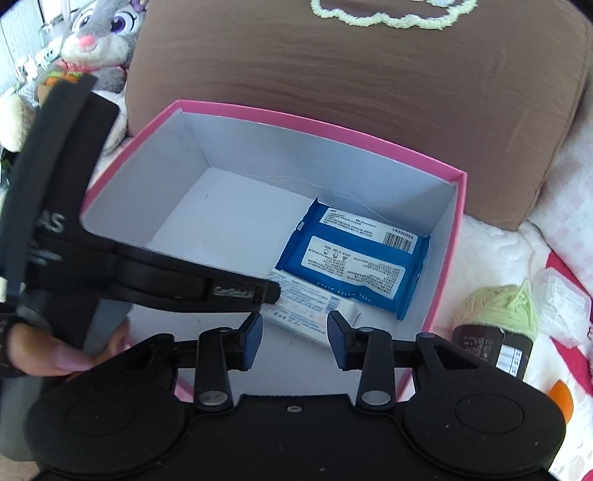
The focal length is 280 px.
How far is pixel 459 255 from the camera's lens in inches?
9.77

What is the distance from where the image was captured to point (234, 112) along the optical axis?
0.748 ft

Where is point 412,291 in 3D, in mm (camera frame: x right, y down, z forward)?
(97, 28, 211)

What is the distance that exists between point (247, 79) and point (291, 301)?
23.6 centimetres

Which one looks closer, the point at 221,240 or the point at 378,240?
the point at 378,240

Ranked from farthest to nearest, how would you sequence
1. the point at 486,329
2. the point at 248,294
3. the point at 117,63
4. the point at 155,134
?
1. the point at 117,63
2. the point at 155,134
3. the point at 486,329
4. the point at 248,294

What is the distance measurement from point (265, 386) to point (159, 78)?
0.41 metres

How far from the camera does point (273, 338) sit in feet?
0.77

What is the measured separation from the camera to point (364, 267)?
233 millimetres

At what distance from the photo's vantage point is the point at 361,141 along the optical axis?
0.625 ft

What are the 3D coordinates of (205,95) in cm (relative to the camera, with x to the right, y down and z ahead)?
(-10.9, -19.8, 28.6)

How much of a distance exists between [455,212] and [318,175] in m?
0.13

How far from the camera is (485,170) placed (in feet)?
0.67

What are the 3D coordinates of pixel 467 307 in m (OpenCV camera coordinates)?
(0.142, 0.042, 0.192)

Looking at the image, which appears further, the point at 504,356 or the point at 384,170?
the point at 384,170

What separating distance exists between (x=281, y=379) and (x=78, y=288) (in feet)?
0.60

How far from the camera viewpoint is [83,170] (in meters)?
0.08

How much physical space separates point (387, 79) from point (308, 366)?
10.02 inches

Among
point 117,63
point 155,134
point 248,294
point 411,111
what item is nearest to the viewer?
point 248,294

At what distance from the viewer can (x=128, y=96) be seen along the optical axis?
0.34 m

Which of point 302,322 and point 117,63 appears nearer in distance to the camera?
point 302,322

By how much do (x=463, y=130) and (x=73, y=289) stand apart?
0.916ft

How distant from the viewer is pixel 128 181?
0.780ft
